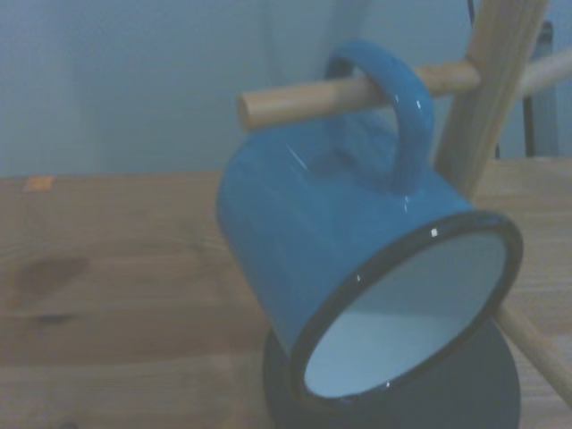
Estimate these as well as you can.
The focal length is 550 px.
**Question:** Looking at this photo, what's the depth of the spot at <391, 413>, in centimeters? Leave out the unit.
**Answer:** 32.7

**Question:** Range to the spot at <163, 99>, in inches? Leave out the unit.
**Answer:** 31.8

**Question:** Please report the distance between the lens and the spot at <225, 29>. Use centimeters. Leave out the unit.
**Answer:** 73.8

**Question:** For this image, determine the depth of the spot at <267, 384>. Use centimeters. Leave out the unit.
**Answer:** 34.2

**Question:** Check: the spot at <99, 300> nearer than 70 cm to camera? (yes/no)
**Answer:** yes

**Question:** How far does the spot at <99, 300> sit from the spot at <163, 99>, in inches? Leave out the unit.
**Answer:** 18.8

